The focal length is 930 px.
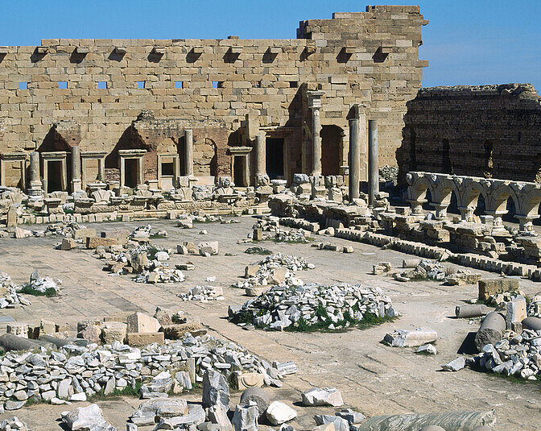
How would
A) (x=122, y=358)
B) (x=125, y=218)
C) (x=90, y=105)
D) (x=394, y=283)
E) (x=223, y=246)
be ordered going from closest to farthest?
(x=122, y=358)
(x=394, y=283)
(x=223, y=246)
(x=125, y=218)
(x=90, y=105)

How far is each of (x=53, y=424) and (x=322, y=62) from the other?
3086cm

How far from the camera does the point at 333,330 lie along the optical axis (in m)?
13.3

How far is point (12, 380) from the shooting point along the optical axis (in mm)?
10015

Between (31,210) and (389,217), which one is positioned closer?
(389,217)

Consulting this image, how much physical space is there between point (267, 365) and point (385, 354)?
5.79 ft

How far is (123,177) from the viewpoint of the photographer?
34121 mm

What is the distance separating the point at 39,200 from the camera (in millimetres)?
28394

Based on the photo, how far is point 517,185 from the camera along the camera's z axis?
79.8 feet

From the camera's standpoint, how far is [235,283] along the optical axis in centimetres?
1693

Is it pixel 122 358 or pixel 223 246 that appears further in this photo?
pixel 223 246

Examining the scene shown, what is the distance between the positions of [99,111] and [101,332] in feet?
80.7

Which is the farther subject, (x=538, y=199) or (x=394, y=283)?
(x=538, y=199)

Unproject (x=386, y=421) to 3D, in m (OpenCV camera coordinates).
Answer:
(1.08, 1.93, 8.74)

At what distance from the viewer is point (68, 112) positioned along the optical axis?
3501cm

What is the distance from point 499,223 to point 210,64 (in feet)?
56.5

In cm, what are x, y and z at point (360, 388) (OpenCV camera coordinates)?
(102, 198, 1066)

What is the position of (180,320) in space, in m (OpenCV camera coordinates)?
(-1.31, 1.53, 13.56)

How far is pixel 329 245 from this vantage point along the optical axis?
70.9 ft

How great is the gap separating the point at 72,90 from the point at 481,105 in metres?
15.1

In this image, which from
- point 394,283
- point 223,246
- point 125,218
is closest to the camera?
point 394,283

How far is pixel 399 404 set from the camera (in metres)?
10.1

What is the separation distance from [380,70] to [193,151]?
8900mm
